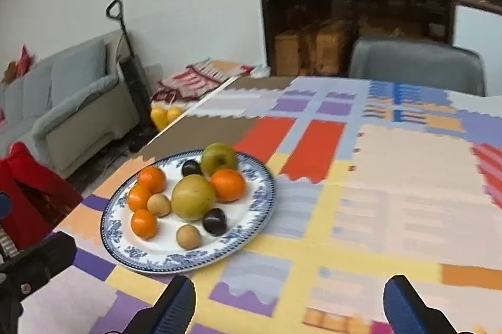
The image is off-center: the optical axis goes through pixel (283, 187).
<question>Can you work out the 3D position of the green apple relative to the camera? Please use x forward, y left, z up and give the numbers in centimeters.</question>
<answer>(35.2, 8.6, 4.6)</answer>
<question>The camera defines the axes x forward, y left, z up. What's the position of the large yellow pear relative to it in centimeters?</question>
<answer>(29.7, 9.8, -0.1)</answer>
